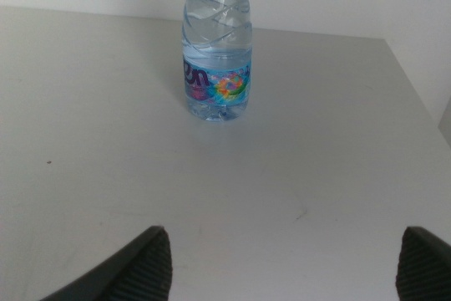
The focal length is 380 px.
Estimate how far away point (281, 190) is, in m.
0.311
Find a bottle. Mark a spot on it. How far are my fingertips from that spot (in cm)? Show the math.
Where the fingertips would meet: at (285, 254), depth ~ 11.9 cm
Bottle: at (218, 26), depth ~ 32.3 cm
Forward = object depth - fingertip depth = 32.3 - 11.9 = 20.4 cm
Right of the fingertips ~ -4.4 cm
Down from the fingertips ~ -14.0 cm
Total distance = sqrt(forward**2 + right**2 + down**2) = sqrt(20.4**2 + (-4.4)**2 + (-14.0)**2) = 25.1 cm
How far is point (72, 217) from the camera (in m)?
0.268
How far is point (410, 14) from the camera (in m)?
0.573
